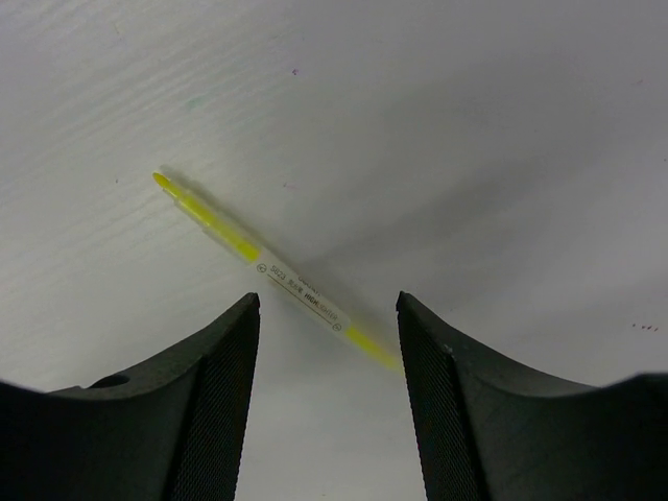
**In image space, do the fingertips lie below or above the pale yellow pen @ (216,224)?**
below

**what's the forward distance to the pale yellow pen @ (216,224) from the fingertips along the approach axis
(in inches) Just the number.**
1.1

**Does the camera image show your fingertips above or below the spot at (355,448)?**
above

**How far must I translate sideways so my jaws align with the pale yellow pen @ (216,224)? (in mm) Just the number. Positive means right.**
-41

